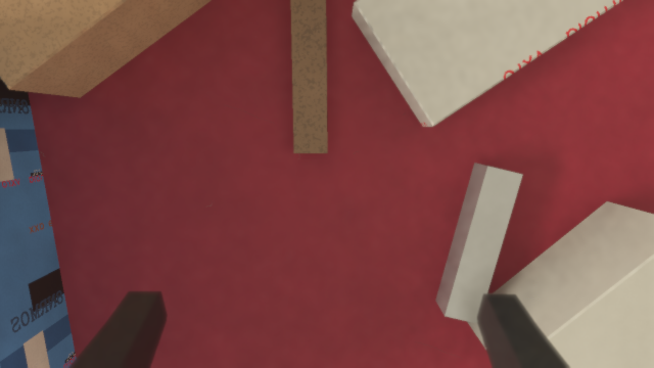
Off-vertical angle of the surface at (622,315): 90°
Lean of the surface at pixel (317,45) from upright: 90°
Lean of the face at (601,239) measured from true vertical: 0°
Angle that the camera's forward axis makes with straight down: 7°
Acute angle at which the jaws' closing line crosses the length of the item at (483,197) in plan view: 77°
